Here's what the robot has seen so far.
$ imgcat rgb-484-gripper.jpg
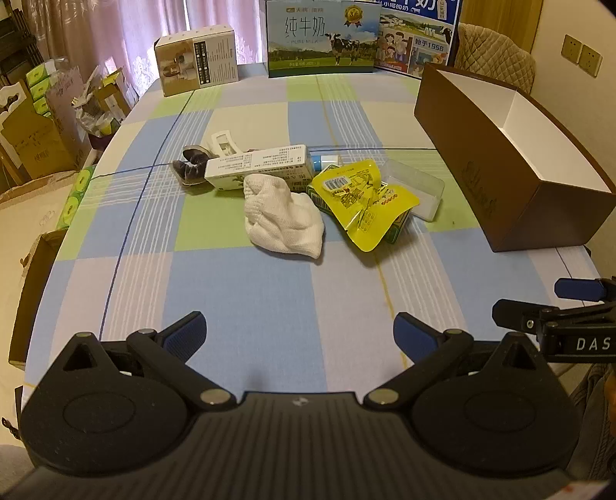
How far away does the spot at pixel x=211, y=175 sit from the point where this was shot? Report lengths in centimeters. Approx. 32.3 cm.
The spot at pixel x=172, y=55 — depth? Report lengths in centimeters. Approx. 48.4 cm.
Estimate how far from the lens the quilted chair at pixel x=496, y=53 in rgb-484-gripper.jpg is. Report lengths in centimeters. Approx. 61.0 cm.
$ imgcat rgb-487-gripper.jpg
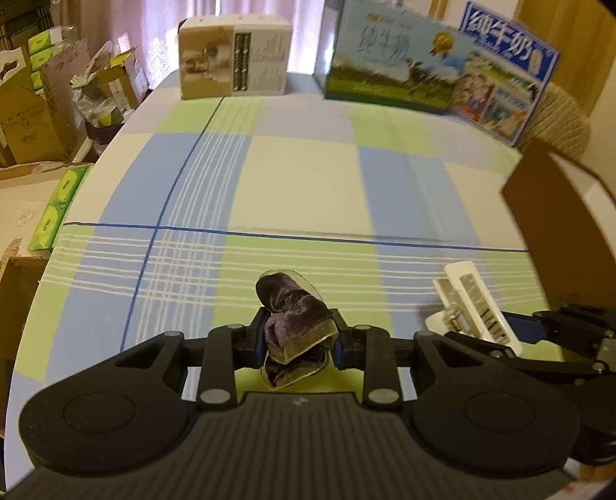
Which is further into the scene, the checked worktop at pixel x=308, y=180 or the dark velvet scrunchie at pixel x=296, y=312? The checked worktop.
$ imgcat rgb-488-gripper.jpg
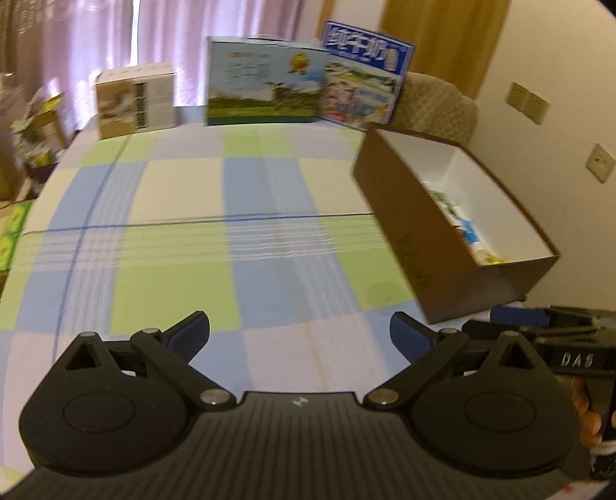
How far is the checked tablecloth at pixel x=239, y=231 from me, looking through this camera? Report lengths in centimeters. Approx. 39.6 cm.
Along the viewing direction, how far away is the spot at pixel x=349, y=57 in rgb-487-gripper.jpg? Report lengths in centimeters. Approx. 40.8 cm.
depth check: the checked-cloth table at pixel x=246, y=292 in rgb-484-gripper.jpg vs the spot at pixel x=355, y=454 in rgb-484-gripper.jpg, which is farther The checked-cloth table at pixel x=246, y=292 in rgb-484-gripper.jpg.
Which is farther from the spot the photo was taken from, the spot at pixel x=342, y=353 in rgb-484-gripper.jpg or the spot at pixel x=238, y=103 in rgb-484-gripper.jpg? The spot at pixel x=238, y=103 in rgb-484-gripper.jpg.
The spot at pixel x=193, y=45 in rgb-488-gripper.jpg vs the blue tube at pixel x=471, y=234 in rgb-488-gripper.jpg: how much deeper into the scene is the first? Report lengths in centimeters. Approx. 67.1 cm.
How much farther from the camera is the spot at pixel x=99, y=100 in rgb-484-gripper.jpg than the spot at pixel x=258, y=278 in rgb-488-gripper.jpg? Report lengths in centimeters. 48.4 cm.
